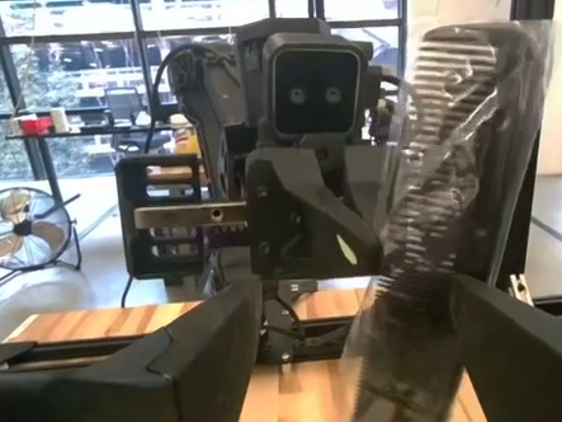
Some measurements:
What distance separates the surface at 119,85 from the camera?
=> 406.4cm.
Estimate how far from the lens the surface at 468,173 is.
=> 9.6cm.
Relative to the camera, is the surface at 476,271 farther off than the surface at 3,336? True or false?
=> False.
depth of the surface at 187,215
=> 19.4cm.
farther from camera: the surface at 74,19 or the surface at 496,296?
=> The surface at 74,19.
